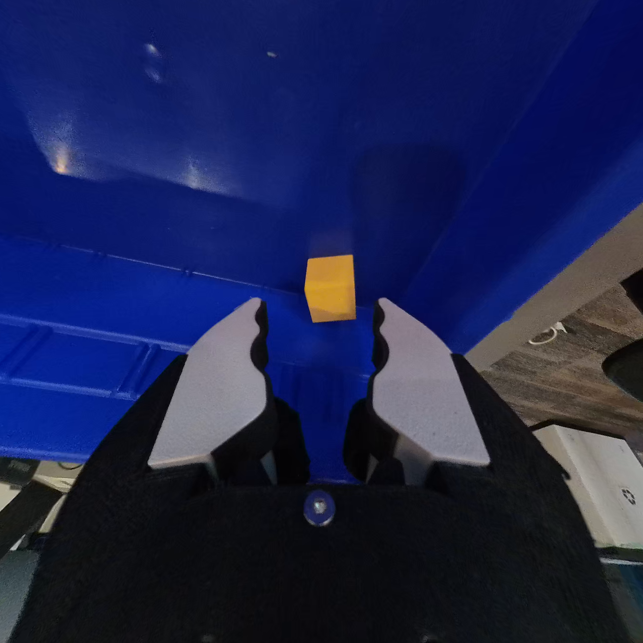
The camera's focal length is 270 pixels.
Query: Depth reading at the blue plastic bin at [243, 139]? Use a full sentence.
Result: The depth of the blue plastic bin at [243, 139] is 11.0 cm.
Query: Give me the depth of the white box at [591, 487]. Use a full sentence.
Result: The white box at [591, 487] is at a depth of 172.9 cm.
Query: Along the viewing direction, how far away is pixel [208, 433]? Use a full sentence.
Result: The distance between the camera and pixel [208, 433] comes out to 6.6 cm.
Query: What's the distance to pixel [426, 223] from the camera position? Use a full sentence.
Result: From the viewpoint of this photo, pixel [426, 223] is 13.3 cm away.
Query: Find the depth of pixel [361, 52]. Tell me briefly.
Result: Pixel [361, 52] appears at a camera distance of 8.9 cm.
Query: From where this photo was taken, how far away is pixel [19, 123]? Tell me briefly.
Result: Pixel [19, 123] sits 10.8 cm from the camera.
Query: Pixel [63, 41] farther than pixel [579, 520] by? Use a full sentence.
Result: The depth of pixel [63, 41] minus the depth of pixel [579, 520] comes out to 4.0 cm.
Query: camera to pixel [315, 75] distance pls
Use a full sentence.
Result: Seen from the camera, pixel [315, 75] lies at a depth of 9.4 cm.
